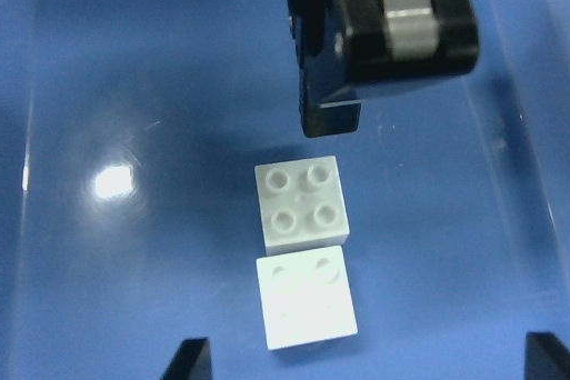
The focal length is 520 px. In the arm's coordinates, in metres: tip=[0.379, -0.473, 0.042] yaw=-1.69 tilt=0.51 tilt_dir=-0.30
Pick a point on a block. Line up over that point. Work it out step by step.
Block: at (306, 297)
Going straight down, the gripper lands at: (348, 352)
Offset right in the image ≈ -0.017 m
Offset up in the image ≈ 0.018 m
Image right, in the arm's axes = (cos(yaw), sin(yaw)) = (cos(-1.69), sin(-1.69)) = (-0.119, -0.993)
Image up, in the arm's axes = (-sin(yaw), cos(yaw)) = (0.993, -0.119)
Move = offset right × image right + offset up × image up = -0.017 × (-0.119, -0.993) + 0.018 × (0.993, -0.119) = (0.020, 0.015) m
New position = tip + move = (0.379, -0.473) + (0.020, 0.015) = (0.399, -0.458) m
Distance to move = √(0.020² + 0.015²) = 0.025 m
Lined up already (within 0.02 m)? 0.025 ≥ 0.02, so no
